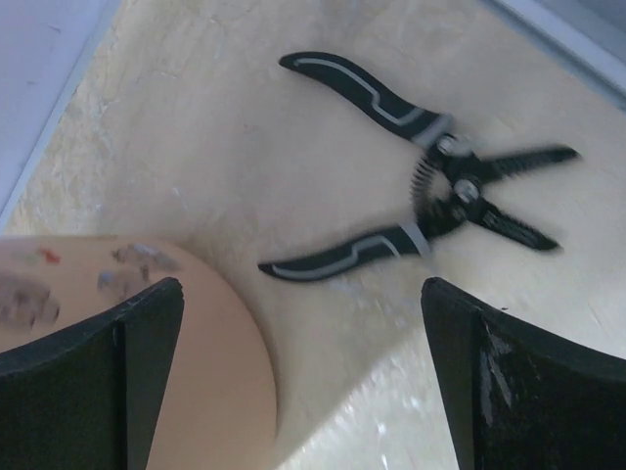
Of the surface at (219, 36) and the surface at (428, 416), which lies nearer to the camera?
the surface at (428, 416)
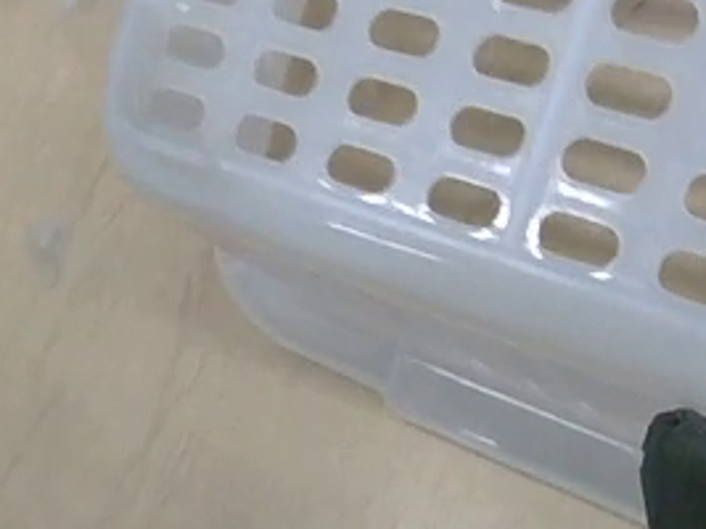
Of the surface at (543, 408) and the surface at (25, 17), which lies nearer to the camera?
the surface at (543, 408)
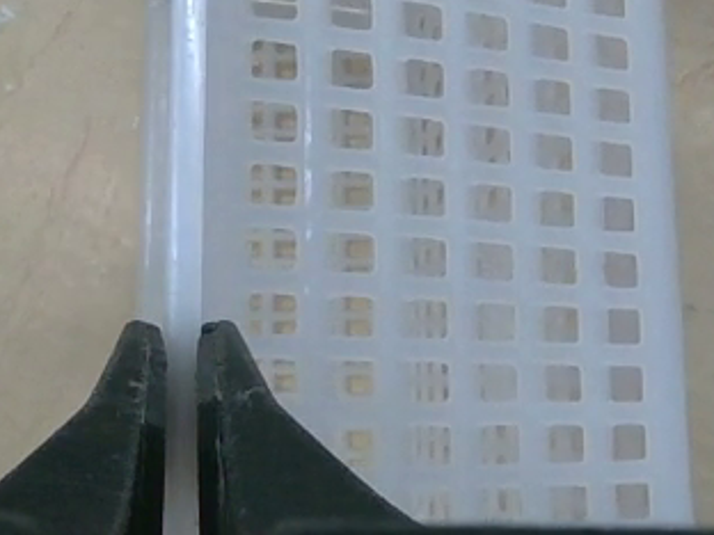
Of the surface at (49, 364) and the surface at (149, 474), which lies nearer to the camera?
the surface at (149, 474)
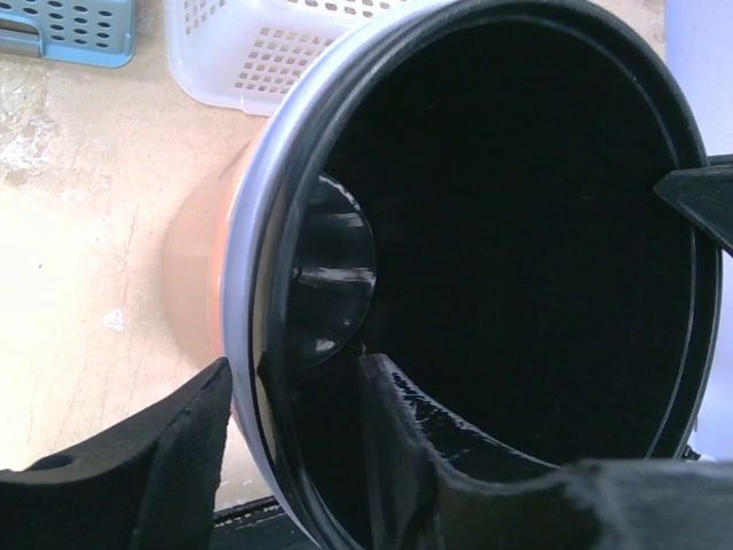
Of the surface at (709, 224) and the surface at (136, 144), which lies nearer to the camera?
the surface at (709, 224)
